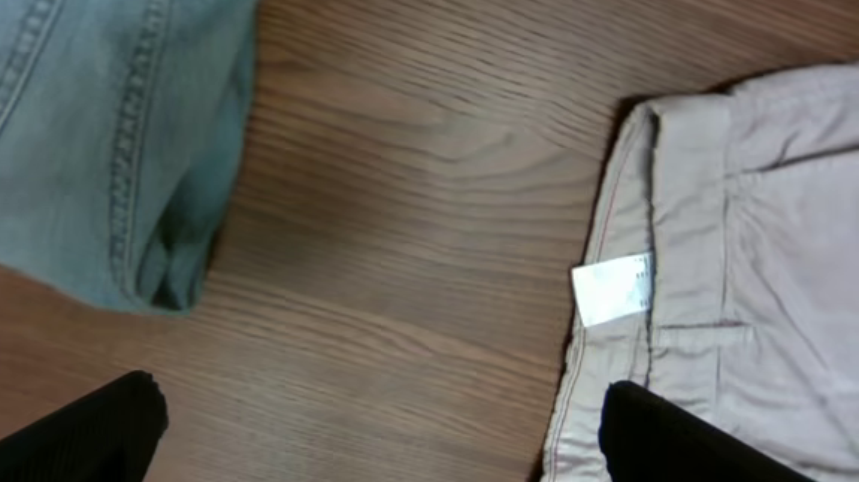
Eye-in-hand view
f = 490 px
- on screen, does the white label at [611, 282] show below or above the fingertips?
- above
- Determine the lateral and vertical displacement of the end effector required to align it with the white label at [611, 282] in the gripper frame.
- right by 135 millimetres, then down by 82 millimetres
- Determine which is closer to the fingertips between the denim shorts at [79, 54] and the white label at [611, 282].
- the denim shorts
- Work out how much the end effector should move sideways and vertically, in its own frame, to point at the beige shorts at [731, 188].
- right by 198 millimetres, then down by 28 millimetres
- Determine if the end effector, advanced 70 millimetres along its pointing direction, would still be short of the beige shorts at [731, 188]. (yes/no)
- yes
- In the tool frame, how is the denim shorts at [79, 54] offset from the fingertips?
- left by 126 millimetres, then up by 48 millimetres, then forward by 141 millimetres
